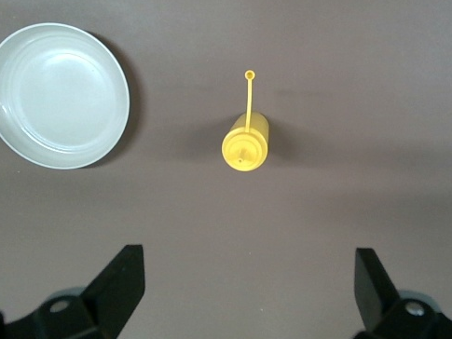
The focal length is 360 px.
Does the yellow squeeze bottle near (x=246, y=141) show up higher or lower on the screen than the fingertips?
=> higher
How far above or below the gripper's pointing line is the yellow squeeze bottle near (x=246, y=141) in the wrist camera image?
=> up by 2.0 centimetres
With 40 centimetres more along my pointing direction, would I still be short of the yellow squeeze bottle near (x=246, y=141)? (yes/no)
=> no
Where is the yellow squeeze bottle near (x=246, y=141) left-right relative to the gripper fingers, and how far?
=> left by 1.7 centimetres
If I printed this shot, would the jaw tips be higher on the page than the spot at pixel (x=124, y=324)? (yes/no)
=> yes
